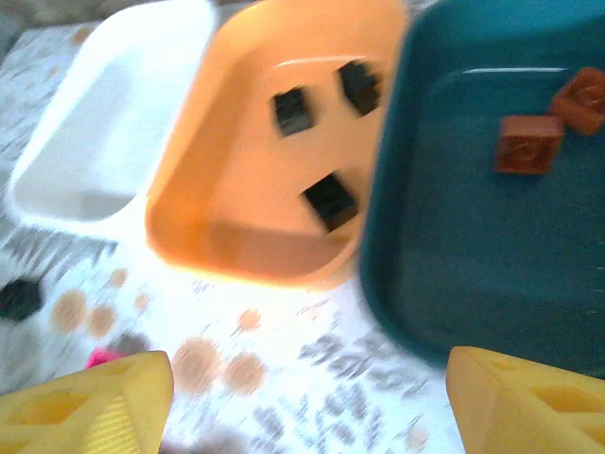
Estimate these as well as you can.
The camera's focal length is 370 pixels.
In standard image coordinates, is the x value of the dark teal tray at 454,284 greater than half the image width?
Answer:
yes
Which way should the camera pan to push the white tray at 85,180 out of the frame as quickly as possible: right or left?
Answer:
right
